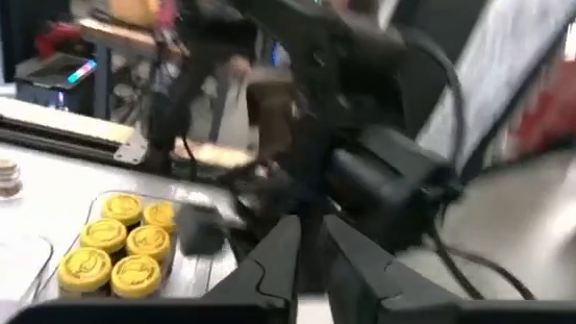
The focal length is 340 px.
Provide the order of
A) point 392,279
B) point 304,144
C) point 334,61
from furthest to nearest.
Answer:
point 304,144, point 334,61, point 392,279

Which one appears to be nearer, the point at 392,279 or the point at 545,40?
the point at 392,279

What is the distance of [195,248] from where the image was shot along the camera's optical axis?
25.6 cm

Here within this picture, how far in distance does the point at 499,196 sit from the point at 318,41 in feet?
12.151

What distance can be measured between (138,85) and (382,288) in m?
2.876

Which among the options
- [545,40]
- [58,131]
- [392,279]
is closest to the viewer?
[392,279]

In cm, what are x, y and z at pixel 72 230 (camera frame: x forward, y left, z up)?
(51.1, 33.5, -10.7)

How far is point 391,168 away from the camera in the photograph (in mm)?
214

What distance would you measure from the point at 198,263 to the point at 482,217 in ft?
9.738

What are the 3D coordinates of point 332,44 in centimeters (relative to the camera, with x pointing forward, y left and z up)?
(23.4, -3.0, 8.0)

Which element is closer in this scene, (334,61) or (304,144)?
(334,61)

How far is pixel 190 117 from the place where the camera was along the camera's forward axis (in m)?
0.625

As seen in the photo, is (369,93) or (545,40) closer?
(369,93)

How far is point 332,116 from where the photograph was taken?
242mm

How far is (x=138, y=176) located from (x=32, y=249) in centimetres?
23.9

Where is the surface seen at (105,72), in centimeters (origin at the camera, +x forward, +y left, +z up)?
(165.0, 89.8, 44.0)

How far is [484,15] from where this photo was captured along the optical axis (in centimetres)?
285.2

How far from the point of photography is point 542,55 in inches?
95.91

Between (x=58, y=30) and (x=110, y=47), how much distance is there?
189.6cm

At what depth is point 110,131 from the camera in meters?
0.777

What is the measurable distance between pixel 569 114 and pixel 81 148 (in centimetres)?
371.8

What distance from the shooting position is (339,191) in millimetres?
242

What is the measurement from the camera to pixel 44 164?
0.623 meters
